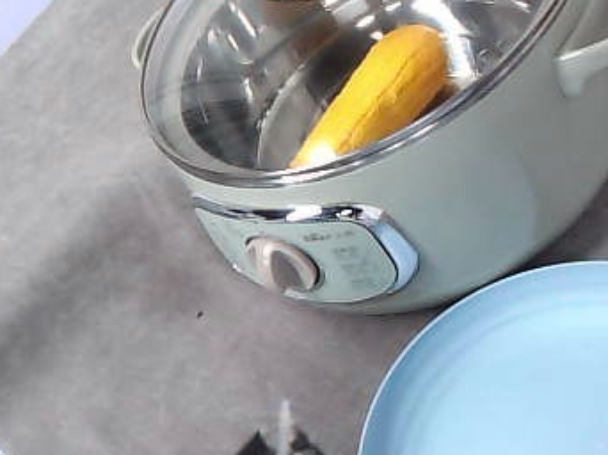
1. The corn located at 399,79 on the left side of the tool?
no
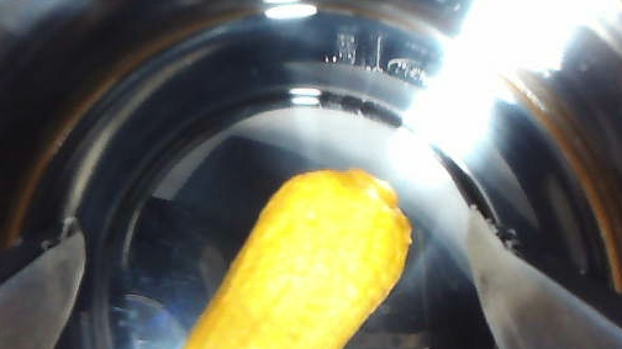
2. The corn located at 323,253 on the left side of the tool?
no
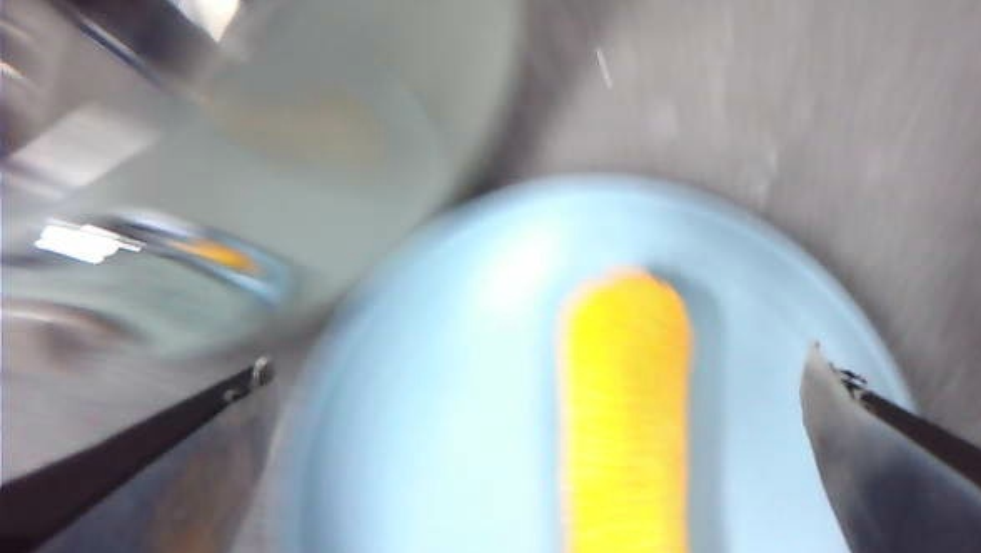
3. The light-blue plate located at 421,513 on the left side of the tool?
yes
